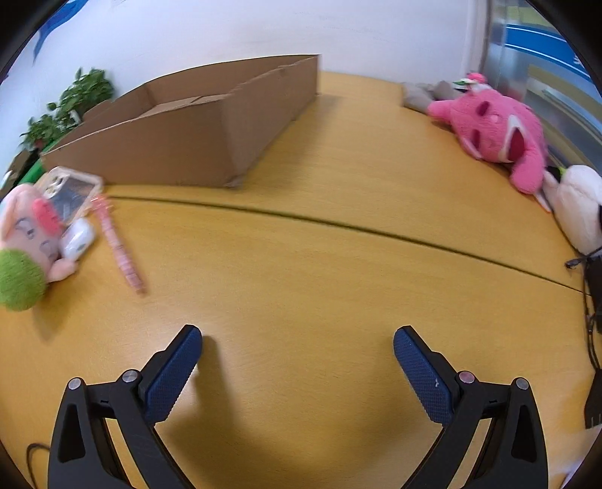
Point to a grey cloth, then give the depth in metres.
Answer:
[425,94], 0.345 metres

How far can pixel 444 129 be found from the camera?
0.970 ft

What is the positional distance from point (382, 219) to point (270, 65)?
1.107 feet

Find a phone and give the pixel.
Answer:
(70, 196)

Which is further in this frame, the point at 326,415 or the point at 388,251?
the point at 388,251

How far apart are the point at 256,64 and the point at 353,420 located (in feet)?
1.51

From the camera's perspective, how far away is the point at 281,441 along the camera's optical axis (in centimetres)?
8.1

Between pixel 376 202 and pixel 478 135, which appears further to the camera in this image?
pixel 478 135

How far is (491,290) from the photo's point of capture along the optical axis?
0.12m

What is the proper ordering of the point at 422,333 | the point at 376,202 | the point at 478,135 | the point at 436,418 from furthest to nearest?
the point at 478,135 > the point at 376,202 > the point at 422,333 > the point at 436,418

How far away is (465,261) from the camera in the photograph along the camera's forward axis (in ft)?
0.45

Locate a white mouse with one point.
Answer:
[77, 239]

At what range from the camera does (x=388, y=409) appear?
0.09m

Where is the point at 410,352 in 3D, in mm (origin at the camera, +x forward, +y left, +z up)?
(87, -49, -41)

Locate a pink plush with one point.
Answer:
(497,124)

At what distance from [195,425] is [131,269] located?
0.11 m

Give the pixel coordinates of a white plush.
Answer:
(579,207)

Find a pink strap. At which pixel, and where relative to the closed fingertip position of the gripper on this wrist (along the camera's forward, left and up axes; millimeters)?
(119,248), offset (14, 143, 45)

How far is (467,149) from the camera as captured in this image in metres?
0.24

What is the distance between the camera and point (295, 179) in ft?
0.61

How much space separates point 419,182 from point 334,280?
14.0 centimetres

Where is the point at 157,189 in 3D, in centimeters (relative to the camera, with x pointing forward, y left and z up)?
(18.7, 13.7, 6.8)

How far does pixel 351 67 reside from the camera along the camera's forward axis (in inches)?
22.79
